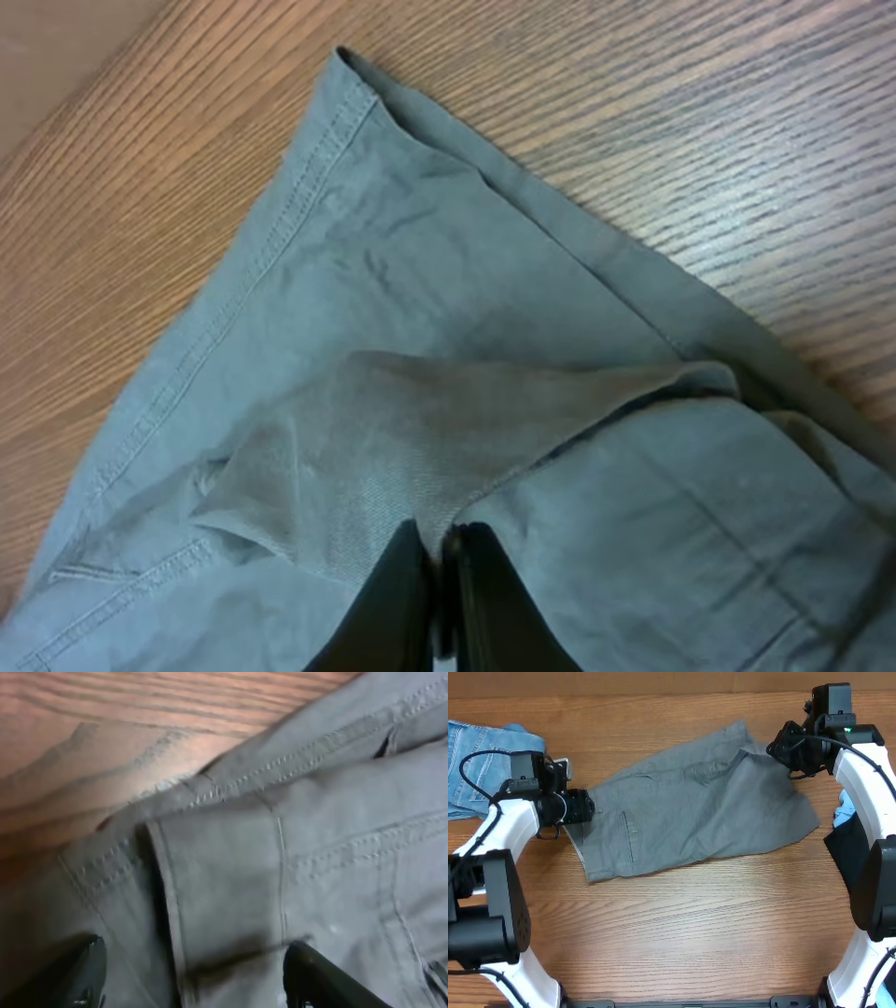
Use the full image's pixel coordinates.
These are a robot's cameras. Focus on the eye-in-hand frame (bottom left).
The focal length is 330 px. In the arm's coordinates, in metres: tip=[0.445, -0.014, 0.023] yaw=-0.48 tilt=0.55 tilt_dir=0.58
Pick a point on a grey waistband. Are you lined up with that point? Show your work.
Grey waistband: at (278, 857)
Spot straight below the gripper: (184, 941)
Offset right in the picture ≈ 0.032 m
Offset up in the picture ≈ 0.028 m
Picture right, in the arm's axes = (cos(yaw), sin(yaw)) = (cos(-0.48), sin(-0.48)) = (0.887, -0.462)
Picture up, in the arm's axes = (-sin(yaw), cos(yaw)) = (0.462, 0.887)
Move = offset right · picture right + offset up · picture up = 0.032 · (0.887, -0.462) + 0.028 · (0.462, 0.887) = (0.041, 0.010) m
Target = tip + move = (0.445, -0.014) + (0.041, 0.010) = (0.486, -0.004) m
Length of the move = √(0.041² + 0.010²) = 0.042 m
Lined up (within 0.02 m)? 0.042 ≥ 0.02, so no
